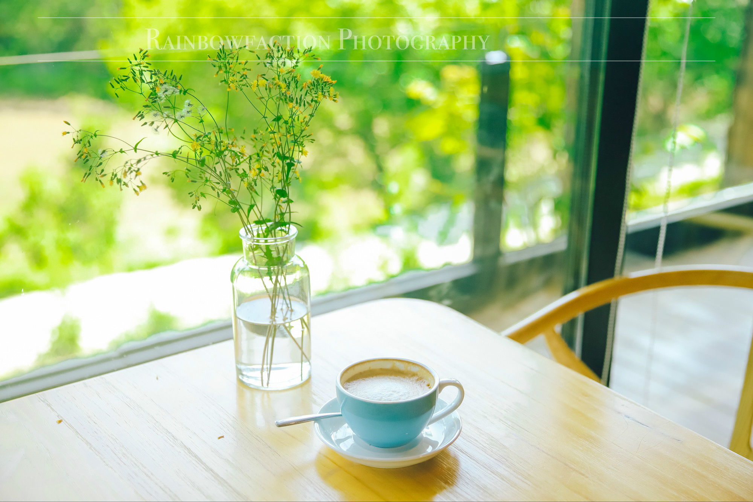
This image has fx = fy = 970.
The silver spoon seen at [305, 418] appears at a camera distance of 96.6 cm.
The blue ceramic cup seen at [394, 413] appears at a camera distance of 91.3 cm.
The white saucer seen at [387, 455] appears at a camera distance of 92.4 cm.
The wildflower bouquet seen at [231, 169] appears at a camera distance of 100.0 cm.
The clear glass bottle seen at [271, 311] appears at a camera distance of 105.3 cm.
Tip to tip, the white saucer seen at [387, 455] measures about 13.0 cm.
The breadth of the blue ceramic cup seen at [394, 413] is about 8.3 cm.
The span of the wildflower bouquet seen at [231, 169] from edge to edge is 28.7 cm.
